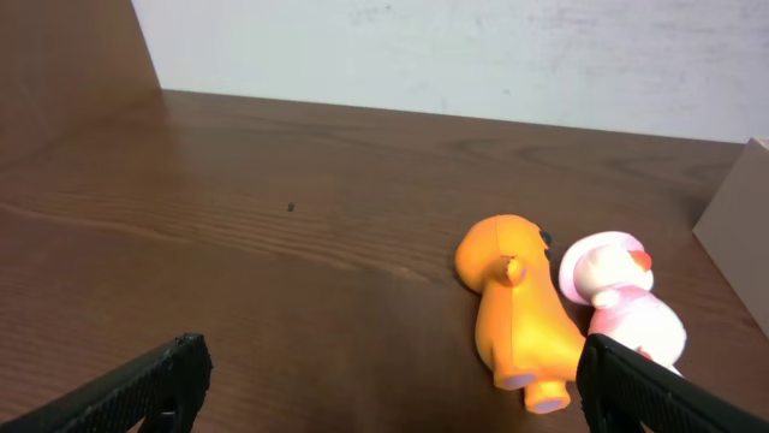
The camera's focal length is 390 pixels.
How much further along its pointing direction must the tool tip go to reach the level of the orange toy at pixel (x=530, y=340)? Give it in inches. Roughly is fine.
Approximately 4 inches.
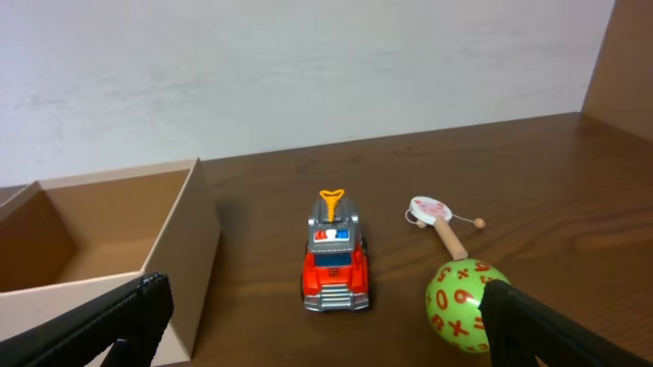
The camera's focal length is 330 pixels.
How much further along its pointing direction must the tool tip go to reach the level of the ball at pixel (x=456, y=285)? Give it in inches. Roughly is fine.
Approximately 4 inches.
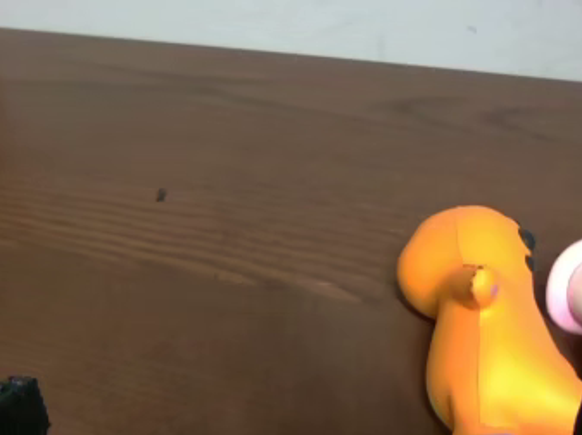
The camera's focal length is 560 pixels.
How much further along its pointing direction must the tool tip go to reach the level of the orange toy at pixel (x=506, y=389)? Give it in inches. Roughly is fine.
Approximately 4 inches.
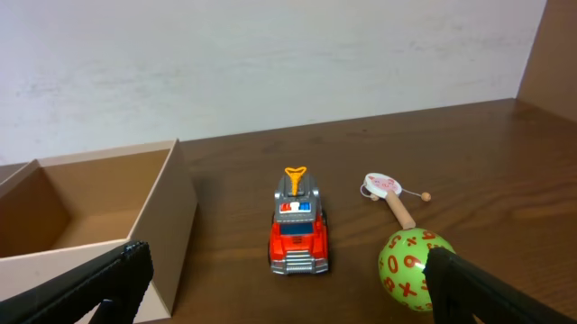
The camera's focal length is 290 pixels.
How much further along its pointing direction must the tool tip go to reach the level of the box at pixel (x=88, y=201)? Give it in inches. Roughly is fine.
Approximately 11 inches.
